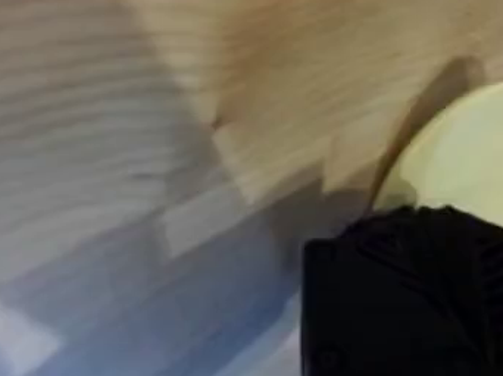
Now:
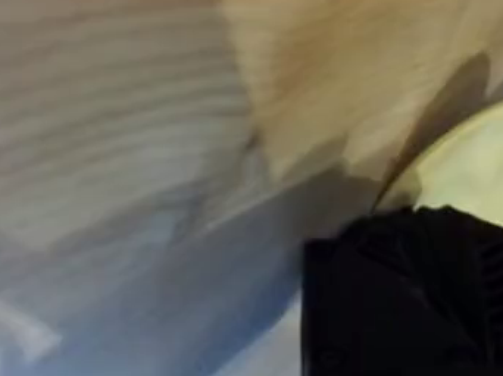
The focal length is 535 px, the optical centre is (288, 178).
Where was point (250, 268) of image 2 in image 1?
[242, 247]
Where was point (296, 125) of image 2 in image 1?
[261, 106]
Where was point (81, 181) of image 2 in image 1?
[46, 142]
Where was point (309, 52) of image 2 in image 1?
[259, 36]
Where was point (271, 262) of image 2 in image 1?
[265, 244]
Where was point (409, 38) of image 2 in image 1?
[375, 27]
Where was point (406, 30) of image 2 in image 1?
[369, 18]
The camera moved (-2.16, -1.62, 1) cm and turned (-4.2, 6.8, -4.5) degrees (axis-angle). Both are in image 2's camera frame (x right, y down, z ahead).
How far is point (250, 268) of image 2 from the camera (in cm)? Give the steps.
Same point in image 1: (242, 247)
Lens distortion: small
Corrected for the turn = (242, 247) rotated by (4.2, -6.8, 4.5) degrees = (174, 202)
Shift in x = 174 - 250 = -76 px
Pixels from centre = 174 - 288 = -114 px
Depth = (focal length · move right - pixels from centre · move ahead) / shift = (535 · (-2.16) - (-114) · 1) / (-76) = (-1155.6 - (-114)) / (-76) = -1041.6 / (-76) = 13.7 cm
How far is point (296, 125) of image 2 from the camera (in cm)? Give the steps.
Same point in image 1: (261, 106)
Lens distortion: small
Corrected for the turn = (261, 106) rotated by (4.2, -6.8, 4.5) degrees = (203, 60)
Shift in x = 203 - 296 = -93 px
Pixels from centre = 203 - 288 = -85 px
Depth = (focal length · move right - pixels from centre · move ahead) / shift = (535 · (-2.16) - (-85) · 1) / (-93) = (-1155.6 - (-85)) / (-93) = -1070.6 / (-93) = 11.5 cm
